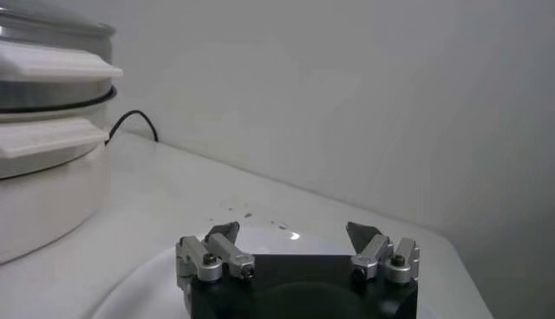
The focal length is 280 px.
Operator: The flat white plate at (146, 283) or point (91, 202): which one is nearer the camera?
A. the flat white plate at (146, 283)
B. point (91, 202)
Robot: A.
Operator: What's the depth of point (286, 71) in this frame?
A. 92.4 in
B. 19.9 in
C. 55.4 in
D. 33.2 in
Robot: B.
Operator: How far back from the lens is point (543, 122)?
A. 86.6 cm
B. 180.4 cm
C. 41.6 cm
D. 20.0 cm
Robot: C.
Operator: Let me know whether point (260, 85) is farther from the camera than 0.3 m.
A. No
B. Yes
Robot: B.
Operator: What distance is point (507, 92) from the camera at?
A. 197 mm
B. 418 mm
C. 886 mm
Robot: B.
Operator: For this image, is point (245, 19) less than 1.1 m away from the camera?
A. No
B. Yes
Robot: B.
